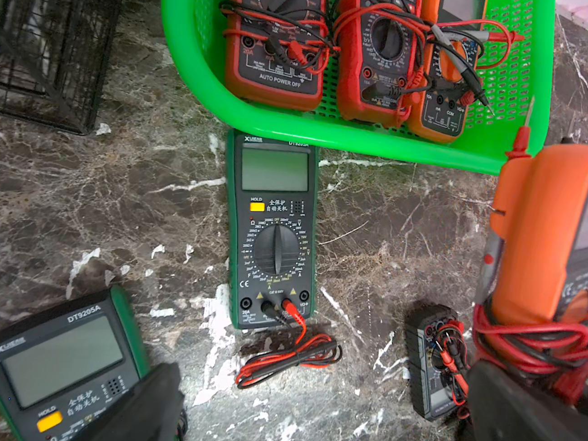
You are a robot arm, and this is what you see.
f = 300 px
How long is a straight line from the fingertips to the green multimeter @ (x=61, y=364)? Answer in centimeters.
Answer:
22.8
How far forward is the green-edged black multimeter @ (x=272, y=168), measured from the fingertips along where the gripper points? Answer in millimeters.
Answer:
204
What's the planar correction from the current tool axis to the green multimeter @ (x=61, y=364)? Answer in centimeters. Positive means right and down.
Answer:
(-18.7, 10.2)
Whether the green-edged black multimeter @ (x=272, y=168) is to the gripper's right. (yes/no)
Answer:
no
